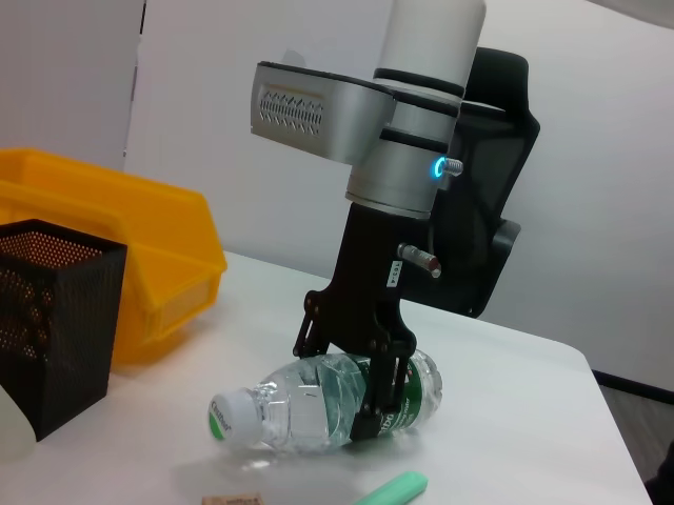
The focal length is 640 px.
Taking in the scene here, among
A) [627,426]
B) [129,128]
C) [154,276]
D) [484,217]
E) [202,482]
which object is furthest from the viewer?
[627,426]

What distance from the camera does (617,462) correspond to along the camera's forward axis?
20.32 inches

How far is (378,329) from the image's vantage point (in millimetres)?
407

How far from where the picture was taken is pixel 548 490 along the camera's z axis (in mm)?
453

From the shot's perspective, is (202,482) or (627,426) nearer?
(202,482)

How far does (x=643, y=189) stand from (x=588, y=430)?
1.94 meters

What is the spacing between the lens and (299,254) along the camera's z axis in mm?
862

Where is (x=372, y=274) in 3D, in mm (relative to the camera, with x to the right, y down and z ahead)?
(27, 12, 406)

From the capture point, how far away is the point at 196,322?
1.972ft

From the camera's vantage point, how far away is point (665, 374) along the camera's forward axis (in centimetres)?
243.9

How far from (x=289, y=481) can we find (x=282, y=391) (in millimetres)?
54

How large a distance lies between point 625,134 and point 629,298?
1.969 ft

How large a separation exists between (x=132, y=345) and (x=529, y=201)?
204.8cm

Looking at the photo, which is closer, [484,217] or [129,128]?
[129,128]

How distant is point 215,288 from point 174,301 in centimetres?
7.9

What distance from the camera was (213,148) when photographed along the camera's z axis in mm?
838

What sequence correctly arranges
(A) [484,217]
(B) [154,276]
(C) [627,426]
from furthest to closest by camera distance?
1. (C) [627,426]
2. (A) [484,217]
3. (B) [154,276]

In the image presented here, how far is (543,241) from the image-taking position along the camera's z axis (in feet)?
7.69

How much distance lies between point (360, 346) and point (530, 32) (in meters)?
2.03

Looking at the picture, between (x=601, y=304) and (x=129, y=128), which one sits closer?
(x=129, y=128)

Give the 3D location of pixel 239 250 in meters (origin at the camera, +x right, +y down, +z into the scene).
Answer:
(-0.122, -0.006, 0.869)

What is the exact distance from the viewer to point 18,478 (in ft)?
1.14

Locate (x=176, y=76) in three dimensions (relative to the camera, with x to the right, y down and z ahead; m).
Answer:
(-0.195, -0.228, 0.820)
